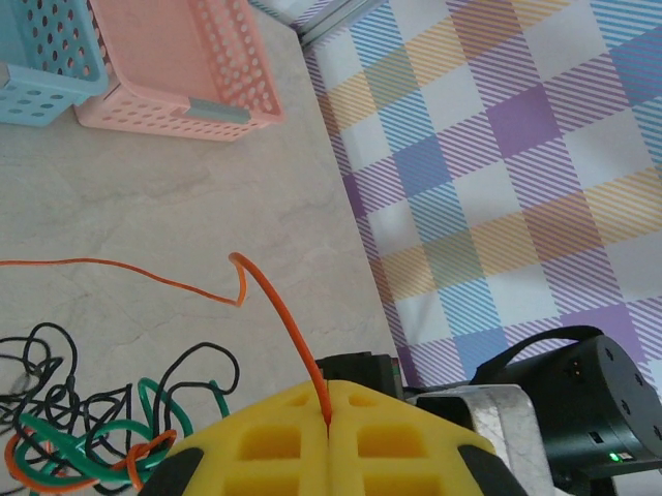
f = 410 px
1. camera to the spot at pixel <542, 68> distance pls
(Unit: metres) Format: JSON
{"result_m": 0.616}
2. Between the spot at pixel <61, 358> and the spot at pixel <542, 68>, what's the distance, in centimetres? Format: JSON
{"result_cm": 71.2}
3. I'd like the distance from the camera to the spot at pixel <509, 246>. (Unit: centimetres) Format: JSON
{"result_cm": 66.2}
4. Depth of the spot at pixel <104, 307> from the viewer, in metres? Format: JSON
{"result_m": 0.327}
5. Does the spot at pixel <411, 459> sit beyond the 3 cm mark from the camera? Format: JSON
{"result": true}
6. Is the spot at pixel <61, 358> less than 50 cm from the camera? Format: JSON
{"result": true}
